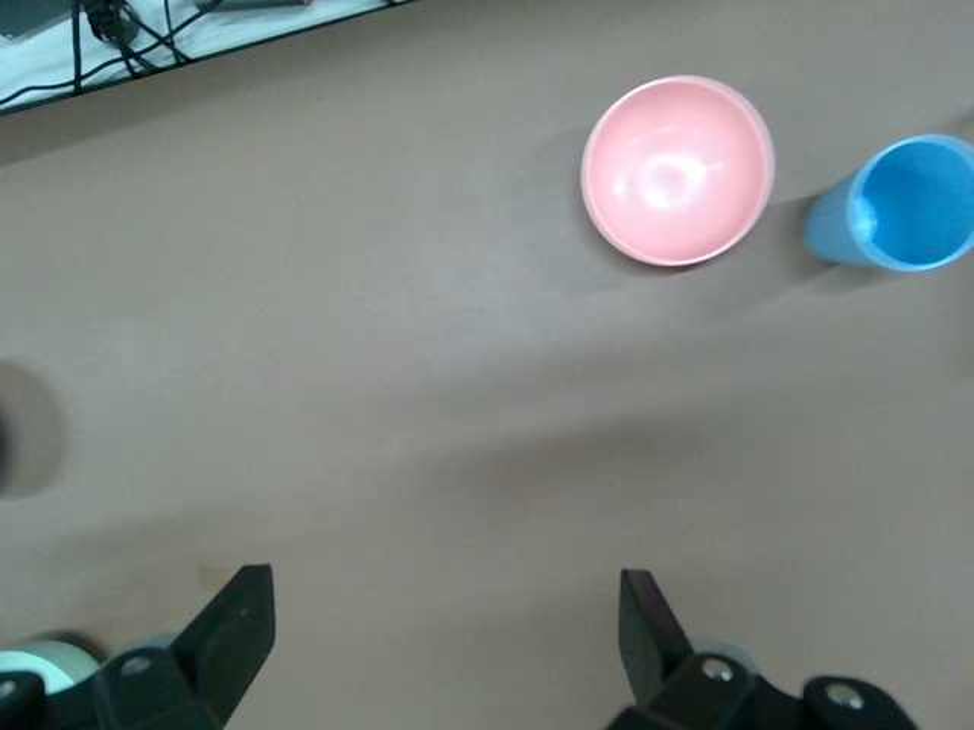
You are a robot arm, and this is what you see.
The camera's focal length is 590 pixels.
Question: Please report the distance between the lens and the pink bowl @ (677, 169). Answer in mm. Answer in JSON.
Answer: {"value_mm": 470}

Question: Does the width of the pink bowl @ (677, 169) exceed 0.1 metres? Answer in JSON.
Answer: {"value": true}

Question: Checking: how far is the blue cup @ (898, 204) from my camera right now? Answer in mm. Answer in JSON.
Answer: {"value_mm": 431}

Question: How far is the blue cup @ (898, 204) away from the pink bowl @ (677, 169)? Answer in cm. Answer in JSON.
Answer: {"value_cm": 16}

